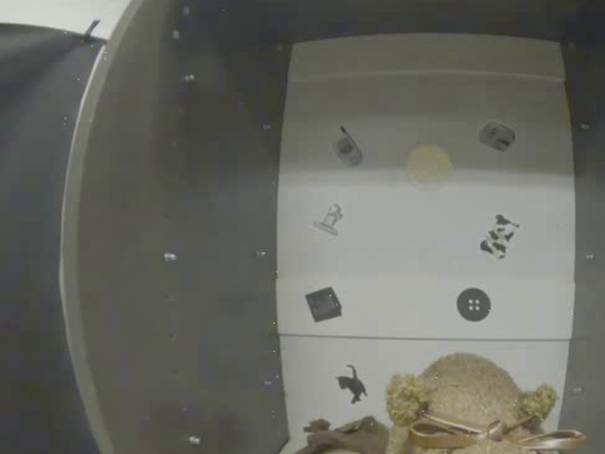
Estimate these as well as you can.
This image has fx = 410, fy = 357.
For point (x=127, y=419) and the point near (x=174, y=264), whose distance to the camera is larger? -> point near (x=174, y=264)
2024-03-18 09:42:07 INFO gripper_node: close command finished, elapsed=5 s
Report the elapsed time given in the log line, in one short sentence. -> The elapsed time was 5 s.
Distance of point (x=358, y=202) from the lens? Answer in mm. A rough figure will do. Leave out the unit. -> 468
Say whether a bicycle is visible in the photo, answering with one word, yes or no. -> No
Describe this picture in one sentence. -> A fuzzy tan stuffed toy with a ribbon bow sits at the bottom of the view, in front of a pale panel bearing small dark pictures and a yellowish circle, with dark grey surfaces around it.
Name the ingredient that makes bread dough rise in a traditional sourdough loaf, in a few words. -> A sourdough starter (wild yeast)
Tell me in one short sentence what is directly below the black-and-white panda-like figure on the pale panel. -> A dark round button shape with four holes is below it.
